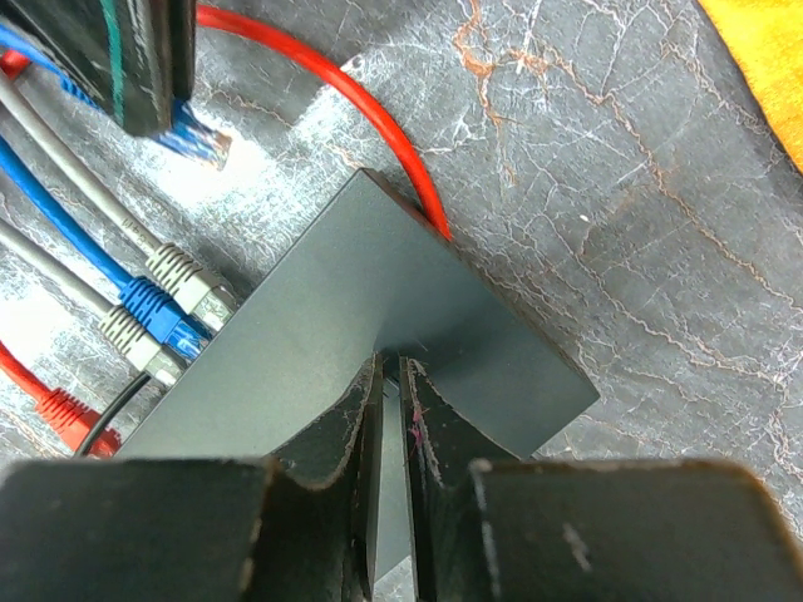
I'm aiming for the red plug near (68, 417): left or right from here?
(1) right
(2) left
(2) left
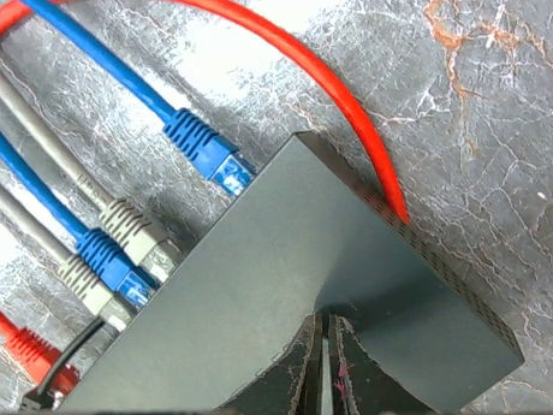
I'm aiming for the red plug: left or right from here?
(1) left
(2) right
(1) left
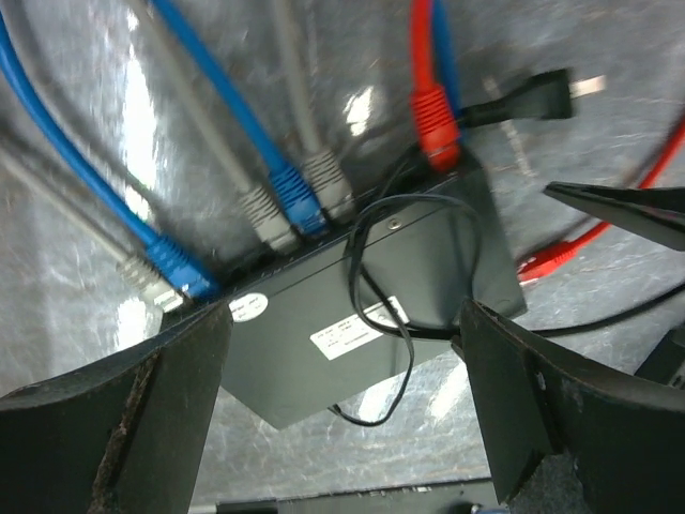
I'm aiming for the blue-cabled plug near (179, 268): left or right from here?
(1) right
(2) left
(2) left
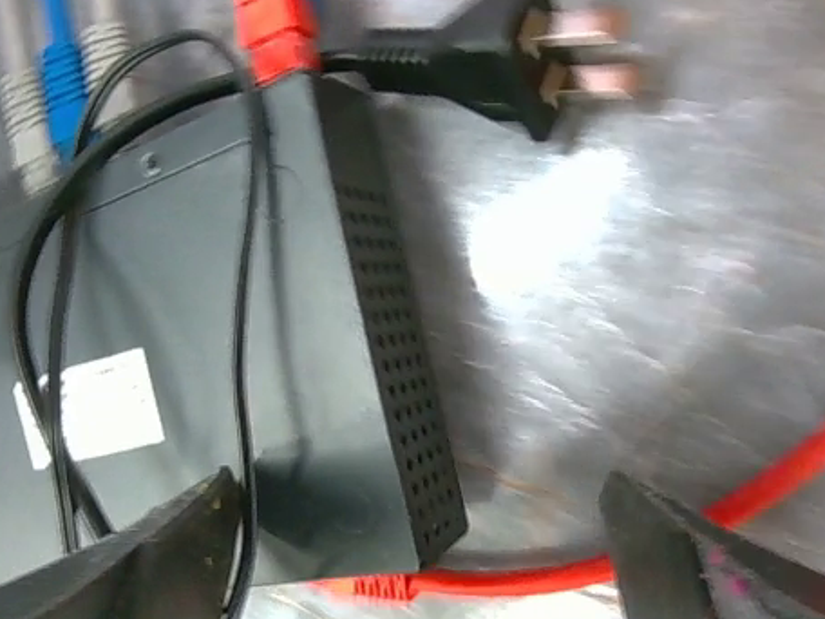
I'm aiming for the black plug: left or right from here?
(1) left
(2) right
(2) right
